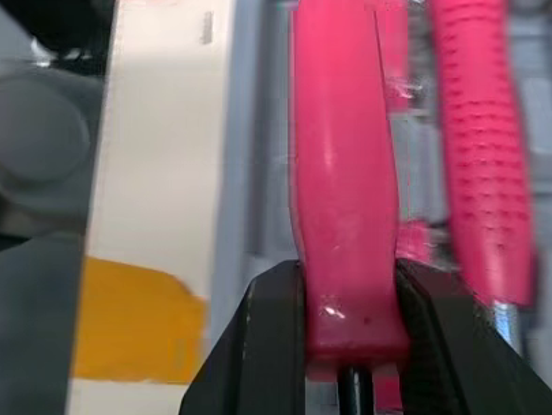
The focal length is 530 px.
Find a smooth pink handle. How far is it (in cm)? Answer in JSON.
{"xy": [484, 153], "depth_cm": 13.3}
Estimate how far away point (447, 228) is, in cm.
13.5
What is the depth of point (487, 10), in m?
0.144
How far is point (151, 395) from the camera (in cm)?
14.1
